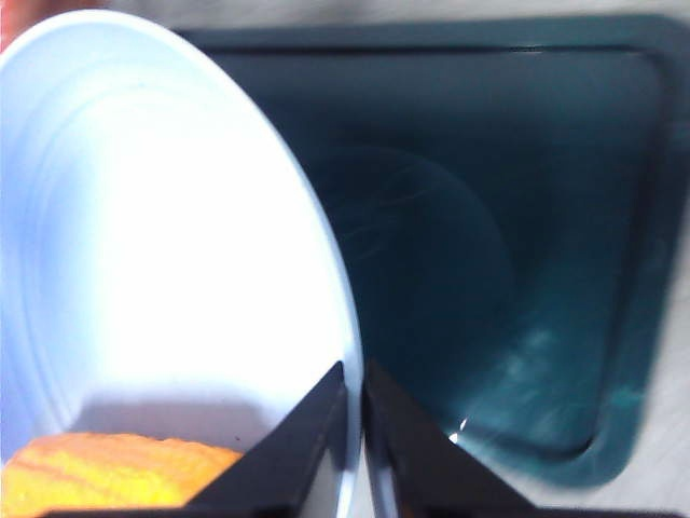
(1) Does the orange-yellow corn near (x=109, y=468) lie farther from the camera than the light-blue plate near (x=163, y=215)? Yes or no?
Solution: no
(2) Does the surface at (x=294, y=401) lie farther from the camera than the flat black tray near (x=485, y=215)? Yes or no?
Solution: no
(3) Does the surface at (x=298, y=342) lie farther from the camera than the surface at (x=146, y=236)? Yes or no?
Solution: no
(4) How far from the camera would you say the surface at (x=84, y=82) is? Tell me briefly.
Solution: Roughly 17.3 centimeters.
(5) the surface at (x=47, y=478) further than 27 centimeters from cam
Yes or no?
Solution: no
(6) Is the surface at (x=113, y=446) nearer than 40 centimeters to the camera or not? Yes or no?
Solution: yes
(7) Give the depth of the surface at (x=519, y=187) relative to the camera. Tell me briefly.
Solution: About 18.3 centimeters.
